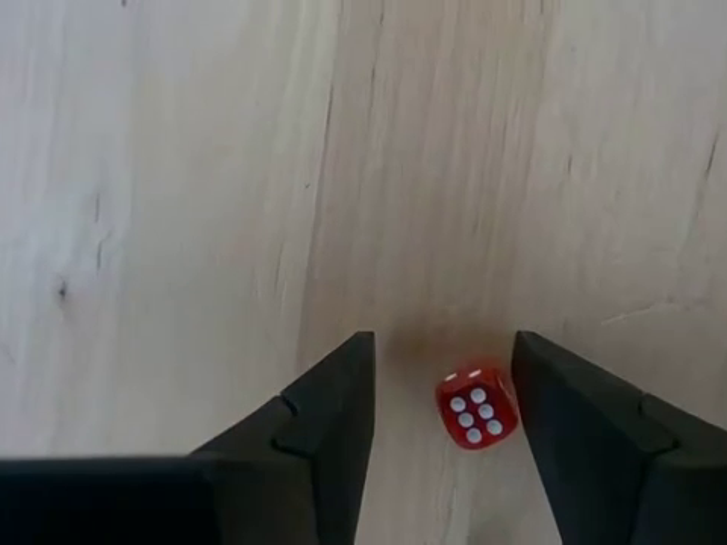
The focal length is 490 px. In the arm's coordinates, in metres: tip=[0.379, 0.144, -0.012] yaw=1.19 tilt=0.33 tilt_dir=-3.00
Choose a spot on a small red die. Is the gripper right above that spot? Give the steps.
Small red die: at (476, 409)
Where the gripper would land: (452, 352)
Offset right in the picture ≈ 0.005 m
Offset up in the picture ≈ -0.011 m
Picture right, in the arm's axes = (cos(yaw), sin(yaw)) = (cos(1.19), sin(1.19)) = (0.372, 0.928)
Picture up, in the arm's axes = (-sin(yaw), cos(yaw)) = (-0.928, 0.372)
Move = offset right × picture right + offset up × picture up = 0.005 × (0.372, 0.928) + (-0.011) × (-0.928, 0.372) = (0.012, 0.001) m
Target = tip + move = (0.379, 0.144) + (0.012, 0.001) = (0.391, 0.145) m
Length of the move = √(0.012² + 0.001²) = 0.012 m
Lined up (within 0.02 m)? 0.012 < 0.02, so yes
